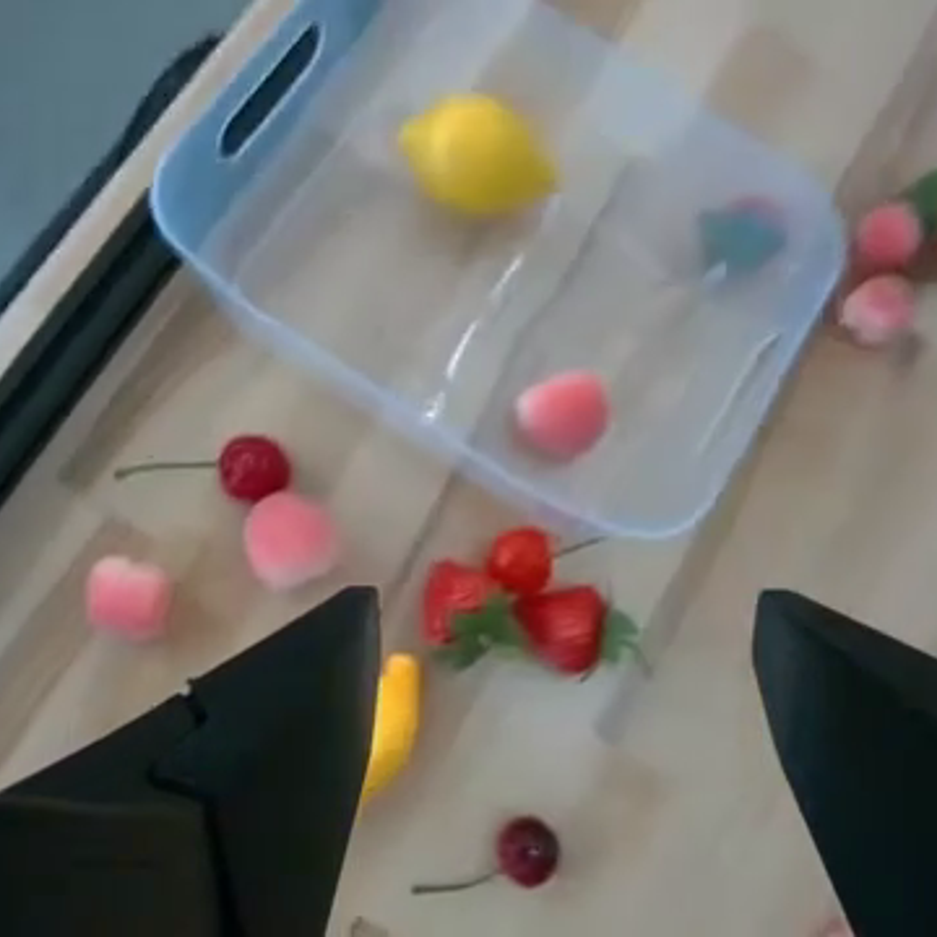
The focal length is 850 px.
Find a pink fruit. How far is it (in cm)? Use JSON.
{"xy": [292, 547], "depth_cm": 28.9}
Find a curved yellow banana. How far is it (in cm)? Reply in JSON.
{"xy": [402, 678], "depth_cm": 29.5}
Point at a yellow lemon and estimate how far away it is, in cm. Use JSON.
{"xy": [472, 147], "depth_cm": 30.9}
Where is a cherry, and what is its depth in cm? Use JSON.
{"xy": [529, 847], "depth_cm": 28.9}
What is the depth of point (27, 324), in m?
0.296
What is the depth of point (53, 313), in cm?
29.3
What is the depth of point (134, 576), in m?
0.279
